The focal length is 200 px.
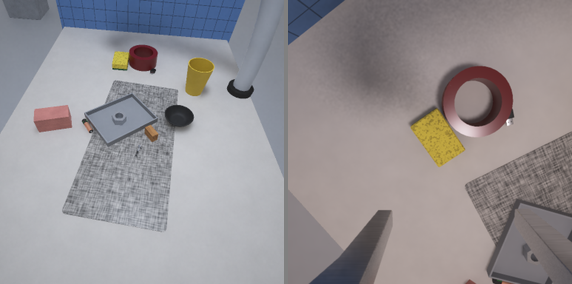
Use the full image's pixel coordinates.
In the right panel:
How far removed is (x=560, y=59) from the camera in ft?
1.157

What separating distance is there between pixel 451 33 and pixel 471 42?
0.038 metres

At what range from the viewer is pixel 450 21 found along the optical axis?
13.40 inches

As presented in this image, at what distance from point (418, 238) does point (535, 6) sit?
1.579 feet

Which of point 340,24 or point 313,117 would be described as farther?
point 313,117

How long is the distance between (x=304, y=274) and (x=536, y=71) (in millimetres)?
1746

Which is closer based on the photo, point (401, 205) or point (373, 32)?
point (373, 32)

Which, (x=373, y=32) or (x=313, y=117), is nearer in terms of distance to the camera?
(x=373, y=32)

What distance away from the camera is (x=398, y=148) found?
38.6 cm

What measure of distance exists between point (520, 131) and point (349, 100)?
319mm

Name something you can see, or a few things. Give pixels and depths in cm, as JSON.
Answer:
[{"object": "sponge", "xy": [437, 137], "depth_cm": 35.4}, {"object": "battery", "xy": [500, 282], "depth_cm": 43.0}, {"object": "tray", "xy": [512, 244], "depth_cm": 42.3}]

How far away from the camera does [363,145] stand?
38.4cm

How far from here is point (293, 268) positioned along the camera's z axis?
1352 mm

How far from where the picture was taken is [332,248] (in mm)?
1323

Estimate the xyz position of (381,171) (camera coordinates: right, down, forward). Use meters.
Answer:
(-0.095, 0.057, 0.395)

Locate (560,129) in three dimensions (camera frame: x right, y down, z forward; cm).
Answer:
(24.5, -2.3, 37.8)

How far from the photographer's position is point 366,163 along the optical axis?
0.391 m

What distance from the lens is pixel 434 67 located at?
0.356m
